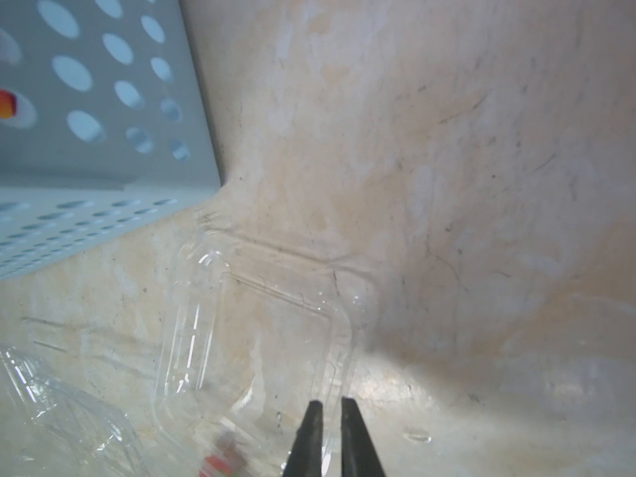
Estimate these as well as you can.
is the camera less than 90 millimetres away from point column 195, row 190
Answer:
No.
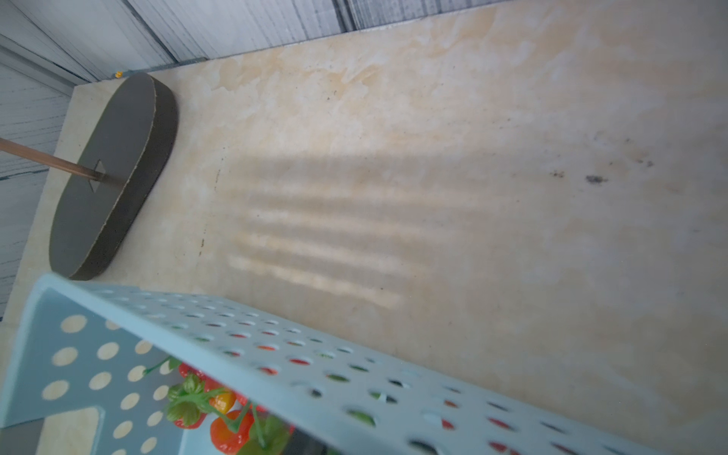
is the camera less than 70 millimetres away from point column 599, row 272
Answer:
No.
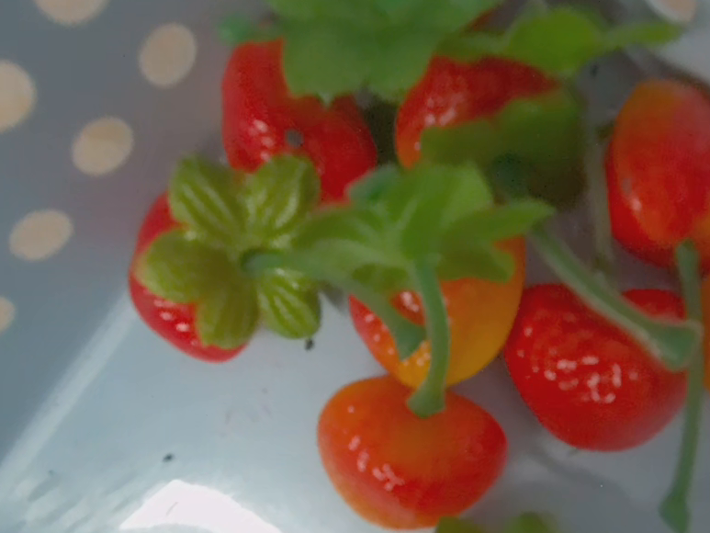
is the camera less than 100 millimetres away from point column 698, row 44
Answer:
Yes.
